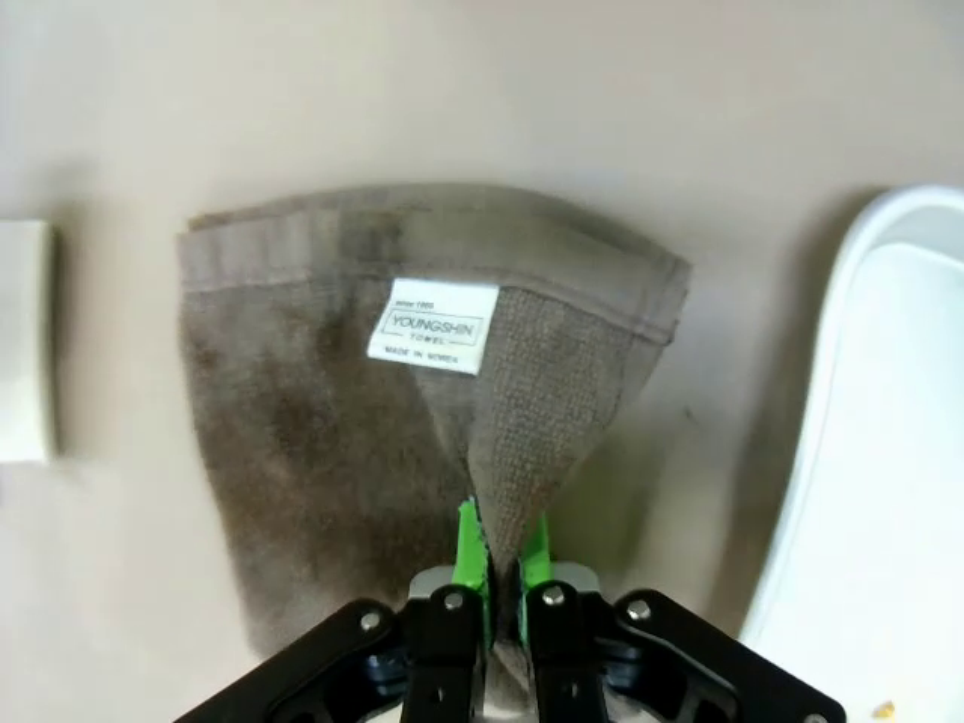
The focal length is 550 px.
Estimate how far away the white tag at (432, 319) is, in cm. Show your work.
Physical span ≈ 2.3 cm
Opposite edges: (425, 367), (439, 282)
Span in pixels = √((439 − 425)² + (367 − 282)²) = 86 px
Distance from the camera = focal length × physical span ÷ span in pixels = 550 × 2.3 ÷ 86 = 14.7 cm
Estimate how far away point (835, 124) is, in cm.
14.0
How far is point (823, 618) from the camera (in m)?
0.162
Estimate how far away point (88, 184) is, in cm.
18.0
